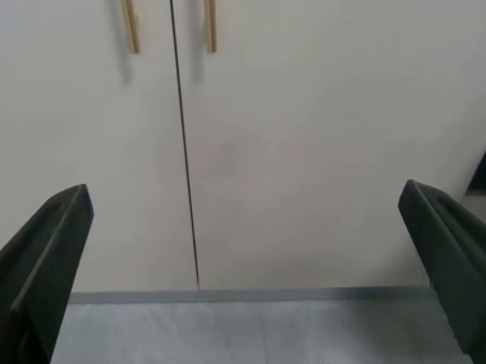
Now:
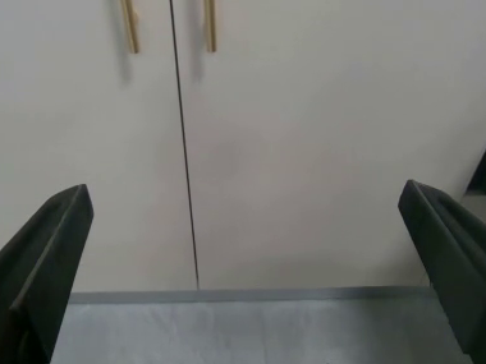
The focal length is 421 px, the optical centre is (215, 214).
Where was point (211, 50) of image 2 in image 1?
[211, 51]
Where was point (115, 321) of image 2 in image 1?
[116, 321]
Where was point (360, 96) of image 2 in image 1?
[360, 97]
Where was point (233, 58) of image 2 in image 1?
[233, 59]
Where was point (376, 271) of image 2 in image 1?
[377, 271]
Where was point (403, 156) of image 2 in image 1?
[403, 157]
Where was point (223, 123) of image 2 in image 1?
[223, 124]
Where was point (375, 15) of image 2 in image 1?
[375, 16]
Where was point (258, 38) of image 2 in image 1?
[259, 39]
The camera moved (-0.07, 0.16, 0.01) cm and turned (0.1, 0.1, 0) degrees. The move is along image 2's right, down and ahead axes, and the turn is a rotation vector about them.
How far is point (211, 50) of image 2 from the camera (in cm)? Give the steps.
In image 1: (211, 51)
Lens distortion: small
With the camera's turn undone = (211, 51) rotated by (-0.1, -0.1, 0) degrees = (210, 52)
Shift in y = 52 − 50 = 2 px, too small to triangulate
Depth ≈ 42.7 cm
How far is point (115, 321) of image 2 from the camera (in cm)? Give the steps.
In image 1: (116, 321)
Lens distortion: small
With the camera's turn undone = (116, 321) rotated by (-0.1, -0.1, 0) degrees = (115, 322)
Shift in y = 322 − 321 = 1 px, too small to triangulate
Depth ≈ 79.2 cm
